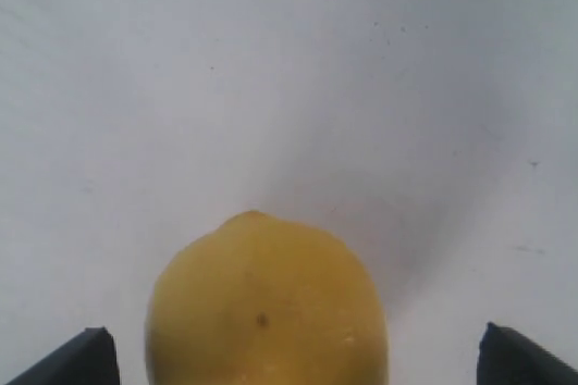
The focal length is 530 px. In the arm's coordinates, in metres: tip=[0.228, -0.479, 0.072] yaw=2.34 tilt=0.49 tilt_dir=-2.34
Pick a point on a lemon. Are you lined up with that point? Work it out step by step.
Lemon: pixel (268, 345)
Going straight down, the gripper lands at: (299, 365)
Error right in the image ≈ -0.006 m
Error up in the image ≈ 0.006 m
Image right, in the arm's axes = (cos(yaw), sin(yaw)) = (cos(2.34), sin(2.34)) = (-0.696, 0.718)
Image up, in the arm's axes = (-sin(yaw), cos(yaw)) = (-0.718, -0.696)
Move = error right · image right + error up · image up = -0.006 · (-0.696, 0.718) + 0.006 · (-0.718, -0.696) = (0.000, -0.008) m
Goal = tip + move = (0.228, -0.479) + (0.000, -0.008) = (0.228, -0.487) m
Length of the move = √(0.000² + (-0.008)²) = 0.008 m
Lined up (within 0.02 m)? 0.008 < 0.02, so yes
